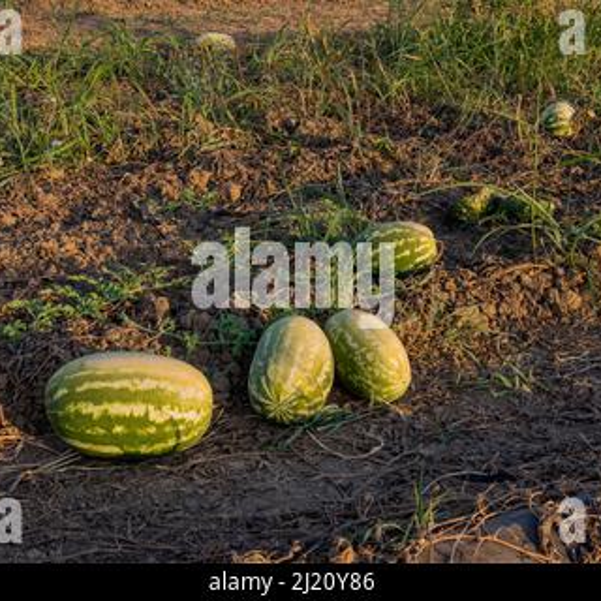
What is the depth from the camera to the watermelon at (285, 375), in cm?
397.5
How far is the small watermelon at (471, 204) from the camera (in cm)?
505.5
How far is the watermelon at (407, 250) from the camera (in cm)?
462.5
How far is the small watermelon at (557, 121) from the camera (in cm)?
584.0
